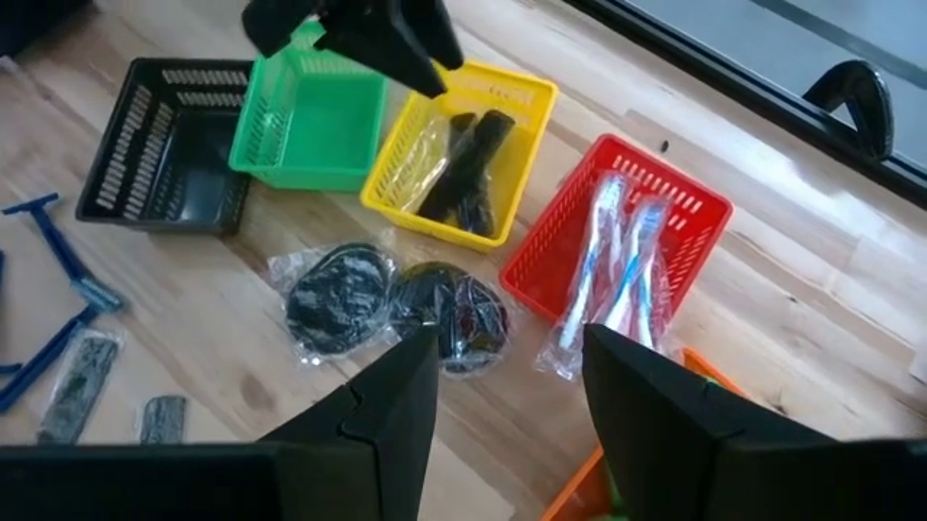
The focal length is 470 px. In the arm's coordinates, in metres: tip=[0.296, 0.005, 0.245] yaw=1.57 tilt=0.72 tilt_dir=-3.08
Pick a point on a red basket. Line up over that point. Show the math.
Red basket: at (614, 232)
Going straight down, the gripper lands at: (504, 407)
Offset right in the picture: about 0.081 m
Offset up in the picture: about 0.120 m
Picture right, in the arm's axes = (cos(yaw), sin(yaw)) = (cos(1.57), sin(1.57)) = (0.001, 1.000)
Picture up, in the arm's axes = (-sin(yaw), cos(yaw)) = (-1.000, 0.001)
Move = offset right * picture right + offset up * picture up = 0.081 * (0.001, 1.000) + 0.120 * (-1.000, 0.001) = (-0.120, 0.081) m
Target = tip + move = (0.296, 0.005) + (-0.120, 0.081) = (0.176, 0.086) m
Length of the move = sqrt((-0.120)^2 + 0.081^2) = 0.145 m
Lined up to begin with (within 0.02 m)? 0.145 >= 0.02, so no
